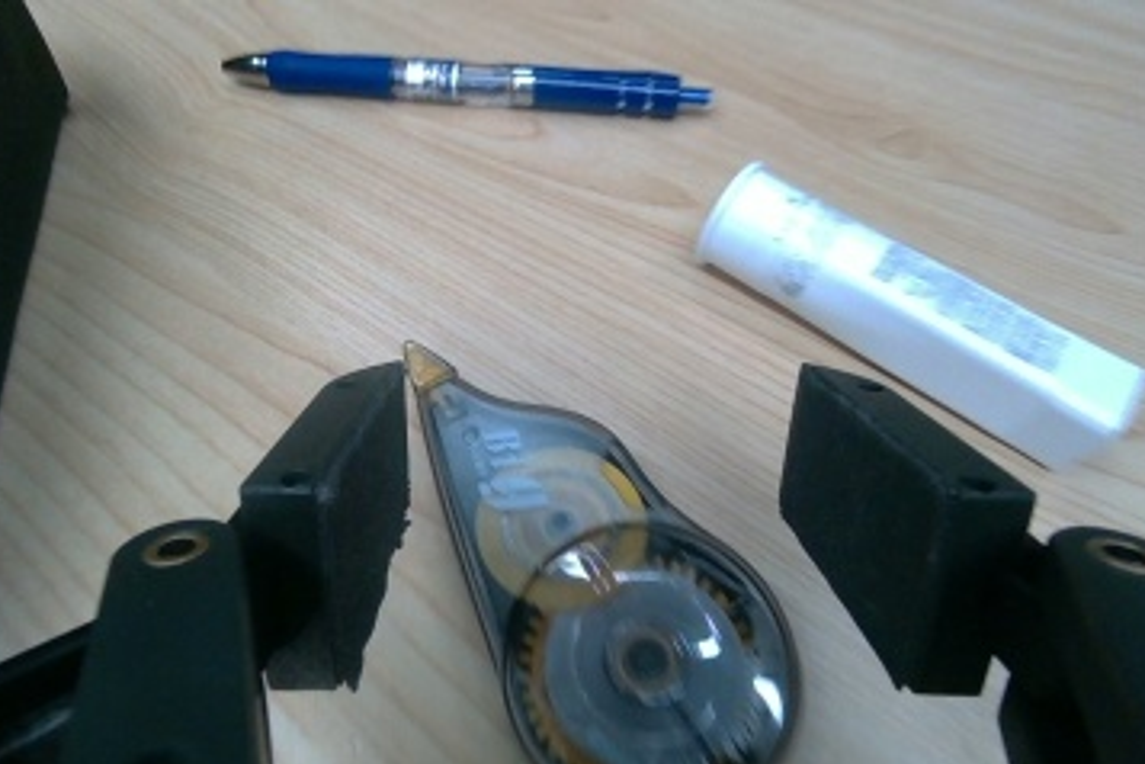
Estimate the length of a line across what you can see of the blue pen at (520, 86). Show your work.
Physical size ≈ 14.8 cm
Endpoints: (222, 68), (709, 98)
Apparent size = √((709 - 222)² + (98 - 68)²) = 488 px
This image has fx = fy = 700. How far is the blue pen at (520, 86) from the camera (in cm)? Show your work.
Depth = focal length × physical size / apparent size = 700 × 14.8 / 488 = 21.2 cm
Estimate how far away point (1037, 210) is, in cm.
18.7
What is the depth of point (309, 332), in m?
0.17
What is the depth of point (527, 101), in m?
0.21
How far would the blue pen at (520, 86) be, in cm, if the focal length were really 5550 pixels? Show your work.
Depth = focal length × physical size / apparent size = 5550 × 14.8 / 488 = 168.3 cm
